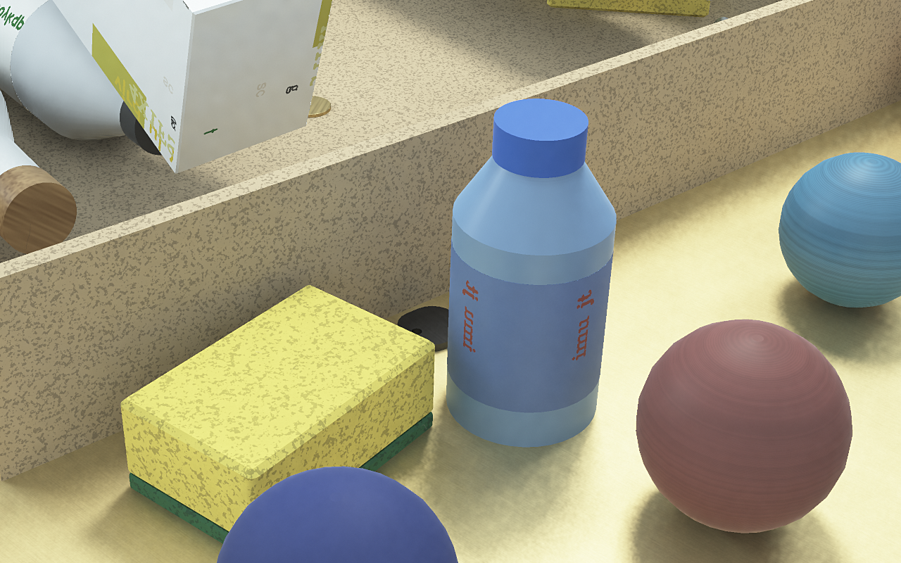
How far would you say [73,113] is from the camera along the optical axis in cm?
63.1

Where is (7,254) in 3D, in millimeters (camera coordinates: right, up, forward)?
(-179, 11, 582)

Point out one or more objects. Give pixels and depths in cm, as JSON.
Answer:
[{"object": "ball", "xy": [744, 426], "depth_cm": 42.0}]

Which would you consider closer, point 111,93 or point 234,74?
point 234,74

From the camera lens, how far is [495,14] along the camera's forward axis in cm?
81.0

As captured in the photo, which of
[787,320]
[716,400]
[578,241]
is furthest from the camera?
[787,320]

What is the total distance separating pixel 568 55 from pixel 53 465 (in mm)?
392

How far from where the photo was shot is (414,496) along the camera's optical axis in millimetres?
384

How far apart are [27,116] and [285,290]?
0.779 ft

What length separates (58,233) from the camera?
1.822ft

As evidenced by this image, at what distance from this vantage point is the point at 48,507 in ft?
1.511

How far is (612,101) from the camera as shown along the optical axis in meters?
0.587

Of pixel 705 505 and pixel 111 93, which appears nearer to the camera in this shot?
pixel 705 505

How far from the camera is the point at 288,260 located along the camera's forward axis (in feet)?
1.671

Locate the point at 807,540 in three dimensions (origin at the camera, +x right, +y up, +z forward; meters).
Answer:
(0.113, -0.083, 0.458)

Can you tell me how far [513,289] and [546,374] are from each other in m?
0.035

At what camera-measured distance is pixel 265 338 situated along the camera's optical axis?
0.480m

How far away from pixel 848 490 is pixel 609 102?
191 millimetres
